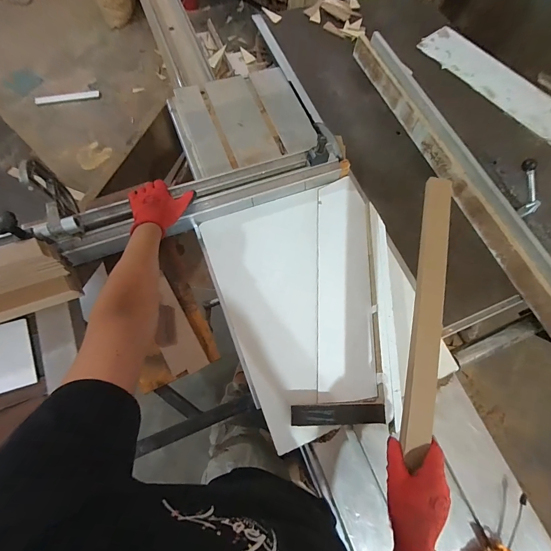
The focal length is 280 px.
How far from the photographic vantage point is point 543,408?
1.293 meters

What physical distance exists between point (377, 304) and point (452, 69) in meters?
0.908

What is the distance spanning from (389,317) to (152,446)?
0.575 meters

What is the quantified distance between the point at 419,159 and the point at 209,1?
2.292 metres

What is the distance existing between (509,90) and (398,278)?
0.816 metres

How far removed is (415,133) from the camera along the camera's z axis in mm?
834

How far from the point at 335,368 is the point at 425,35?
120.7 cm

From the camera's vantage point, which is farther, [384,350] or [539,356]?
[539,356]

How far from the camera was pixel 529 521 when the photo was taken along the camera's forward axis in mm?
523

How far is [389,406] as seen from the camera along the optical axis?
554mm

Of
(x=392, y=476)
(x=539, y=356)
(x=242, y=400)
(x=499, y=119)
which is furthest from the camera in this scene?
(x=539, y=356)

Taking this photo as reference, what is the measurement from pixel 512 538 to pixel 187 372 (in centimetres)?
68.9

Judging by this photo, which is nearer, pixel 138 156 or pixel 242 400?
pixel 242 400

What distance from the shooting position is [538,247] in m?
0.651

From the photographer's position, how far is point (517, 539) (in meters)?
0.524

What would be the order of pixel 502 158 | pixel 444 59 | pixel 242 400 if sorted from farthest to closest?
pixel 444 59 > pixel 502 158 > pixel 242 400

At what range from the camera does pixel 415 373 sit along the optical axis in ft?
1.507

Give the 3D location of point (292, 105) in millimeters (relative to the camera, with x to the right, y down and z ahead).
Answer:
(53, -519, 858)

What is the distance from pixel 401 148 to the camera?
846 millimetres

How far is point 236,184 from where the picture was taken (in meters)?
0.689

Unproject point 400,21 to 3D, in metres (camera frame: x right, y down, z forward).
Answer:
(0.442, -0.902, 1.002)

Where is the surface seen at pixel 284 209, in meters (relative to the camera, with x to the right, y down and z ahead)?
(0.023, -0.168, 0.718)

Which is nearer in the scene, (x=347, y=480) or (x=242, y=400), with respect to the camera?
(x=347, y=480)
